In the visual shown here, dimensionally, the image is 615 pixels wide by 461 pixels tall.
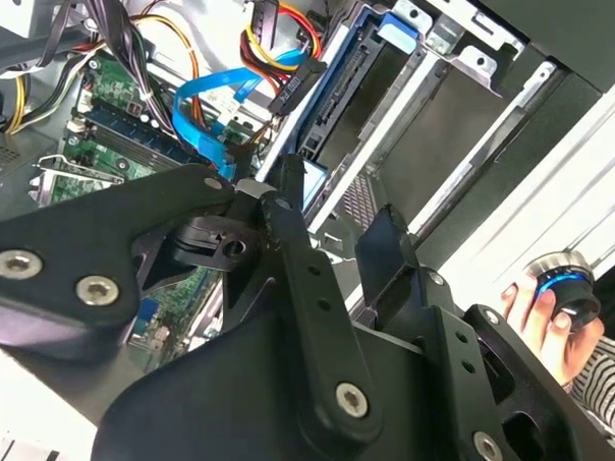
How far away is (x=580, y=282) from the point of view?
397 millimetres

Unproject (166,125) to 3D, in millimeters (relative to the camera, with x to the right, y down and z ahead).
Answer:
(-98, -73, 281)

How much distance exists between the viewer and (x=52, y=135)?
35.3 cm

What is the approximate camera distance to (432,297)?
110 mm

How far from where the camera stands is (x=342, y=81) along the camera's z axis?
0.18 meters

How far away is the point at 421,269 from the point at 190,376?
82 mm

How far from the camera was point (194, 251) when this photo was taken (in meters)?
0.10

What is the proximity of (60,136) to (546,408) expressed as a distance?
0.40 metres

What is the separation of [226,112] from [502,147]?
0.19m

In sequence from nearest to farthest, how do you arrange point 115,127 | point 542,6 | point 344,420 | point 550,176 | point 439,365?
point 344,420 → point 439,365 → point 542,6 → point 115,127 → point 550,176

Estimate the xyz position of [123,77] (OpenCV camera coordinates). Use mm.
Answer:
(-145, -121, 316)

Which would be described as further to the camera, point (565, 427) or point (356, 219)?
point (356, 219)

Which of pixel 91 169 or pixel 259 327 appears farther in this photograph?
pixel 91 169

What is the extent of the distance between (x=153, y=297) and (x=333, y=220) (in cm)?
27.5

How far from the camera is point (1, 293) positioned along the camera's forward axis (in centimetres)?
5.7

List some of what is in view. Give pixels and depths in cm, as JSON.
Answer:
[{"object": "round knob", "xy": [563, 283], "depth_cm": 39.7}]

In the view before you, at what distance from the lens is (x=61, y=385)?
0.197 feet

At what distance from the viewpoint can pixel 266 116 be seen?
340 mm
